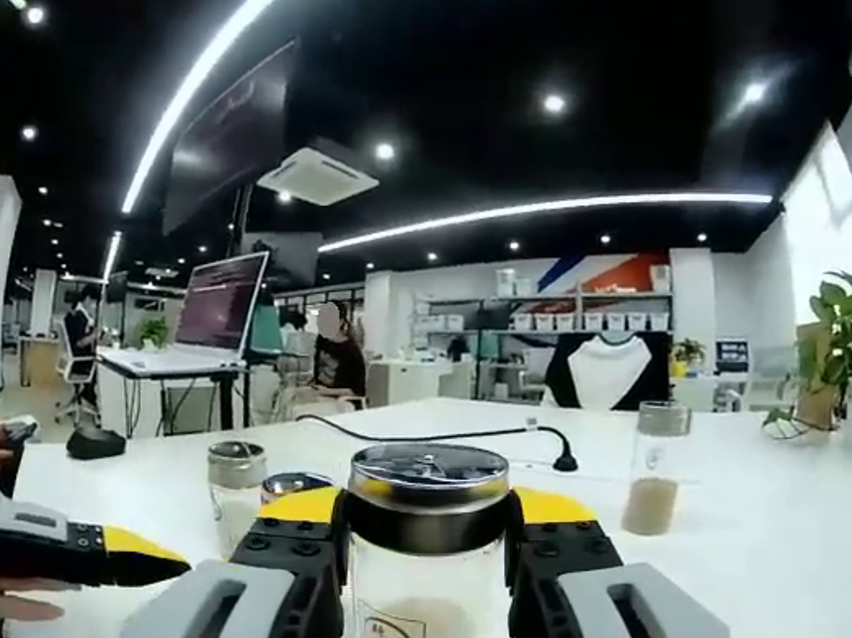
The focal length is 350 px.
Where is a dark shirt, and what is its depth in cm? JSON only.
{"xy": [338, 359], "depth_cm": 230.2}
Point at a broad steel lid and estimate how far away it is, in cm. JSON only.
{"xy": [433, 478], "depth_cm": 9.5}
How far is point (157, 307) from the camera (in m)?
4.608
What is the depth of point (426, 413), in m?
0.894
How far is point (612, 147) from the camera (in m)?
2.704
